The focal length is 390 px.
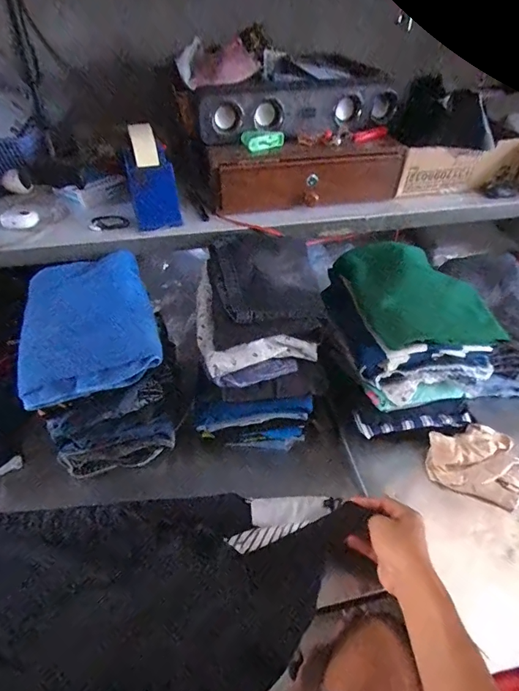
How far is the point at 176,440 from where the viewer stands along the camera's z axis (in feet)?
2.161

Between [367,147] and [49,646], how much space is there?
89.4 cm

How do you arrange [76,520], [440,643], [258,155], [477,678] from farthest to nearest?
[258,155]
[76,520]
[440,643]
[477,678]

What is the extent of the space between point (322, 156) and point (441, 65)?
11.23 inches

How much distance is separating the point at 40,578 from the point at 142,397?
281 mm

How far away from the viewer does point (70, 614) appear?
519mm

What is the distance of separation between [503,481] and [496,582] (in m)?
0.148

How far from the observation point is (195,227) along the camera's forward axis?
67.1 centimetres

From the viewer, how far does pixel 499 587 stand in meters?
0.513

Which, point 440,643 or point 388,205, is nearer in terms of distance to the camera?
point 440,643

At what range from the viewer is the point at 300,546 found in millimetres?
545

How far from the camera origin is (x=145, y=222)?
67.0cm

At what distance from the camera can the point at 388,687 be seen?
0.455 m

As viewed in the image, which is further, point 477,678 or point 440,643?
point 440,643

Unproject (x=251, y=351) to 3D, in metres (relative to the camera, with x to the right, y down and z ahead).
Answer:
(-0.011, 0.009, 0.552)

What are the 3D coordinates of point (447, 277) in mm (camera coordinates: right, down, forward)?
(313, -113, 649)

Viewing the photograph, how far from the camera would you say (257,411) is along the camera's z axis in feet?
2.064

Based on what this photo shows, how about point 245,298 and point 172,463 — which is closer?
point 245,298

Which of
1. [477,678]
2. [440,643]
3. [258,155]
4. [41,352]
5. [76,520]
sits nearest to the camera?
[477,678]

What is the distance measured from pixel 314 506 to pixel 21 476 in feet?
1.614

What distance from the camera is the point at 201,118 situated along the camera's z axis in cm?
65.1

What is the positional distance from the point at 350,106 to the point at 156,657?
902 millimetres

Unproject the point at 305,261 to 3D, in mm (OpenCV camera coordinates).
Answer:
(81, -150, 692)
